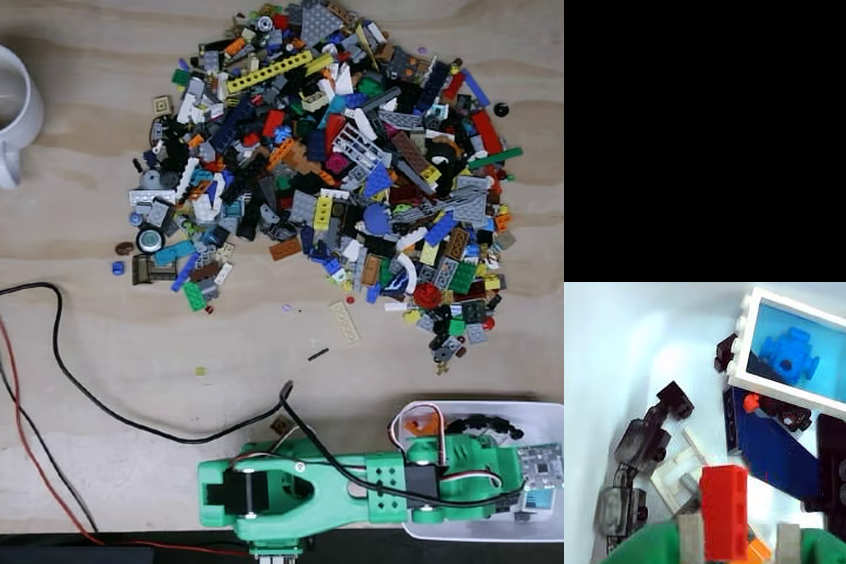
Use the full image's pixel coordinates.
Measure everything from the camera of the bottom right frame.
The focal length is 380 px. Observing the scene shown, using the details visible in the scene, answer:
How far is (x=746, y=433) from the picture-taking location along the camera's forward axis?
8.52 inches

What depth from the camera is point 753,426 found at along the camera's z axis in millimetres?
217

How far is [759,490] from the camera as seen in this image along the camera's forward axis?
0.220m

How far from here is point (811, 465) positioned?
21.7 cm

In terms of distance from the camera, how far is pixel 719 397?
229 mm
